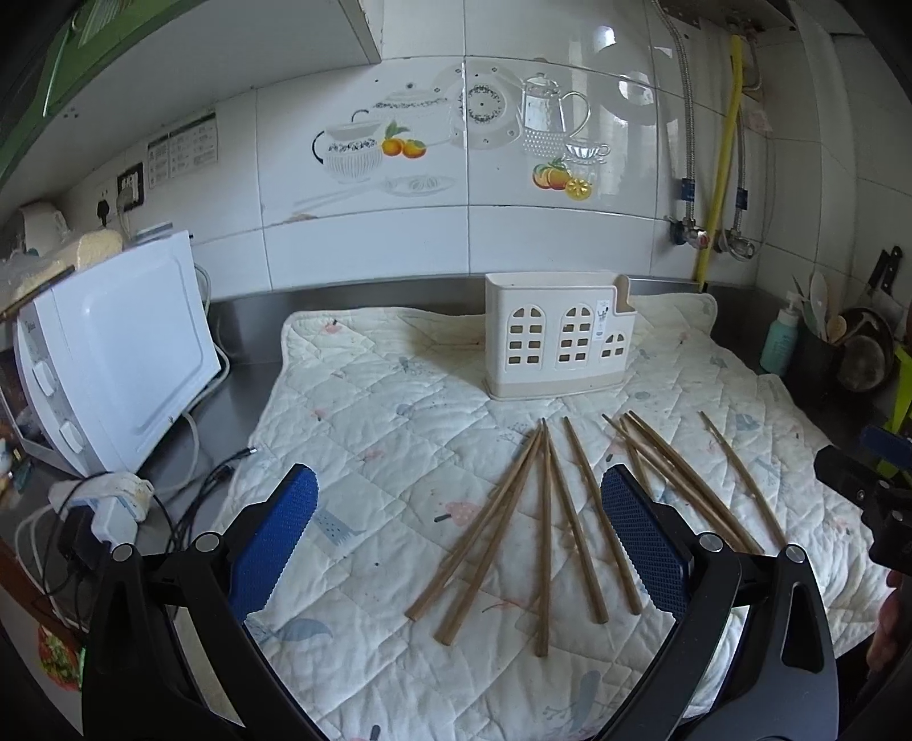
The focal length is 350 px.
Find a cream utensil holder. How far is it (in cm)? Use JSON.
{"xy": [556, 340], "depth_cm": 39.7}
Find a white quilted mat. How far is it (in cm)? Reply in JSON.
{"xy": [369, 410], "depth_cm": 41.3}
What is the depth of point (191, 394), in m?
0.410
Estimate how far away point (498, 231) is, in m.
0.512
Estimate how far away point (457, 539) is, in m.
0.255
